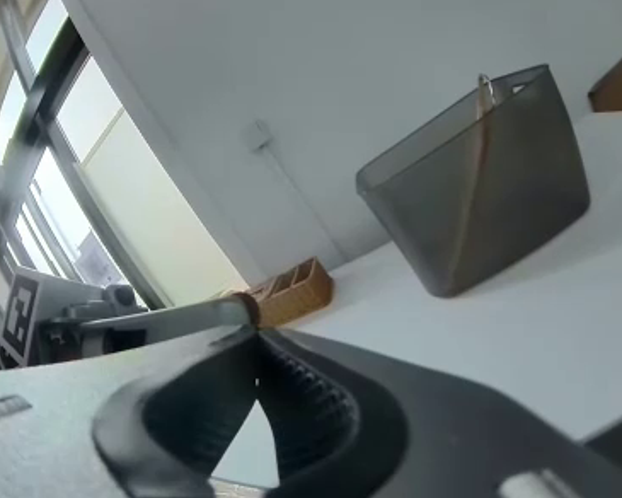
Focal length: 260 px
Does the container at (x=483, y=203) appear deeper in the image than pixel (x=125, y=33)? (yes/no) No
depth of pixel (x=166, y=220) 1.344 m
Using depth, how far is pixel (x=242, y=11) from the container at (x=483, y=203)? 0.894 m
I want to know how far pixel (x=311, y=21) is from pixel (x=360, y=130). 0.390 m
